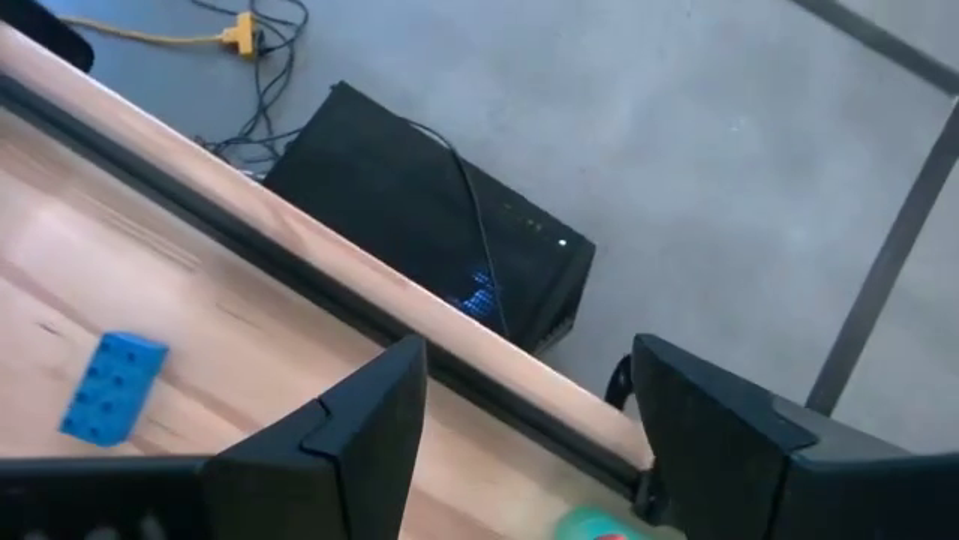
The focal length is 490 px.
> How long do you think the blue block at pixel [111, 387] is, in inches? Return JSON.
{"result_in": 2.7}
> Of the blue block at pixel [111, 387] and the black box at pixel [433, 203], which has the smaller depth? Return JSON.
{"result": "blue block"}
